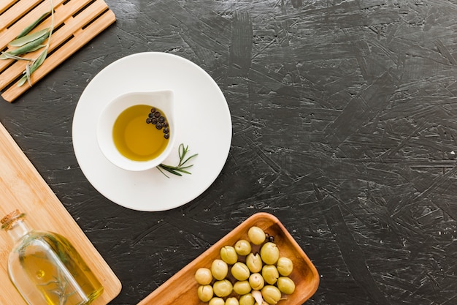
Quick one: depth of the olive oil in bowl at (138, 129)? I need it in meters. Format: JSON
=> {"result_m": 0.769}
how long is the green olive leaf at (28, 38) actually, not in the image
I need it in meters. Format: JSON
=> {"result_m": 0.055}
Let's figure out how wide the olive oil pool is. I need it in meters. Format: JSON
=> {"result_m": 0.071}
For my lab report, what is the width of the rosemary sprig? I need it in meters. Format: JSON
=> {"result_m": 0.035}
Is the white round plate small enough across to fit a 0.1 m opening? Format: JSON
=> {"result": false}
Can I get the width of the olive oil in bowl at (138, 129)? I need it in meters. Format: JSON
=> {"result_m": 0.100}
What is the distance between the camera and the white round plate? I need it in meters. Format: JSON
=> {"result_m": 0.759}
